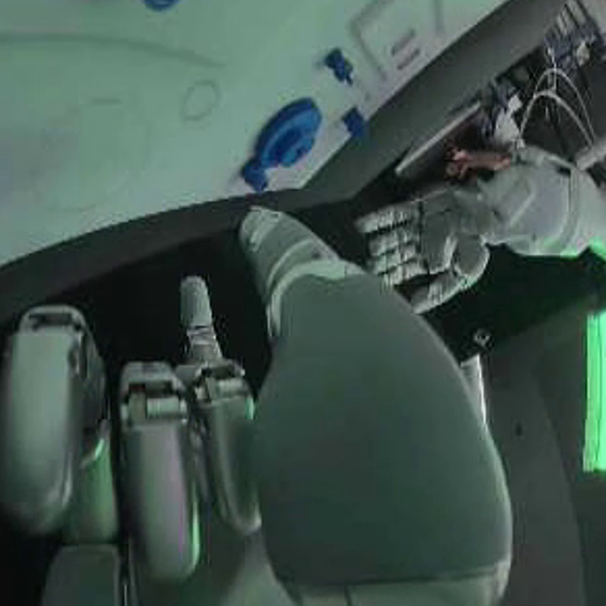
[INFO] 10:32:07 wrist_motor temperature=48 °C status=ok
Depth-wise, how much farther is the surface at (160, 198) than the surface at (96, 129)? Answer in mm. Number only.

84

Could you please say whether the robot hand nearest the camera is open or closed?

It looks at least partly open

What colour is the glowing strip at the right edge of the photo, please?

Bright green

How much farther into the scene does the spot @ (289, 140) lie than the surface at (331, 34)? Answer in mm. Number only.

62

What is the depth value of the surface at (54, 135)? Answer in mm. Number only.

79

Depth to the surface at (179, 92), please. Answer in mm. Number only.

116

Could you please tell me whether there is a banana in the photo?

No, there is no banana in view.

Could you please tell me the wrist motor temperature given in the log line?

48 °C

